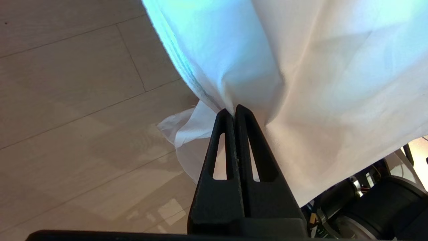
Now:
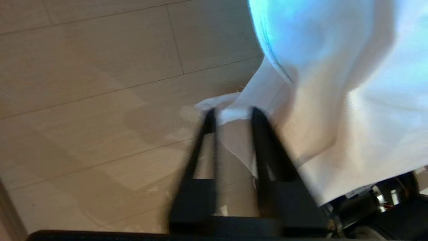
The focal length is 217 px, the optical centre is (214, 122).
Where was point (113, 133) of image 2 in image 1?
[80, 164]
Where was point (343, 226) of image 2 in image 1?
[326, 217]
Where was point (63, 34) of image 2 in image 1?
[5, 68]
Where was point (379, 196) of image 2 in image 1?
[355, 182]
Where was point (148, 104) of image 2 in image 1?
[113, 128]
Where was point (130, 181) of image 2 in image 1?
[107, 211]
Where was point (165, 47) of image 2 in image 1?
[122, 67]
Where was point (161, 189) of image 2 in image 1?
[142, 213]
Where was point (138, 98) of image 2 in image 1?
[101, 124]
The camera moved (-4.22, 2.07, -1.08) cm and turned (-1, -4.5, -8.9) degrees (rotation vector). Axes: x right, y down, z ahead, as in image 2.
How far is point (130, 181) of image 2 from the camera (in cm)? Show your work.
Same point in image 1: (107, 211)
Lens distortion: small
Without the rotation = (107, 211) rotated by (1, 4.5, 8.9) degrees = (116, 188)
Disparity in x = 116 − 130 = -14 px
Pixels from centre = 116 − 214 = -98 px
Depth = (focal length × move right − pixels from centre × move ahead) / disparity = (217 × (-4.22) − (-98) × (-1.08)) / (-14) = (-915.74 − 105.84) / (-14) = -1021.58 / (-14) = 73.0 cm
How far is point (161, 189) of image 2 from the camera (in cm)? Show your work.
Same point in image 1: (142, 213)
Lens distortion: small
Without the rotation = (142, 213) rotated by (1, 4.5, 8.9) degrees = (148, 196)
Disparity in x = 148 − 161 = -13 px
Pixels from centre = 148 − 214 = -66 px
Depth = (focal length × move right − pixels from centre × move ahead) / disparity = (217 × (-4.22) − (-66) × (-1.08)) / (-13) = (-915.74 − 71.28) / (-13) = -987.02 / (-13) = 75.9 cm
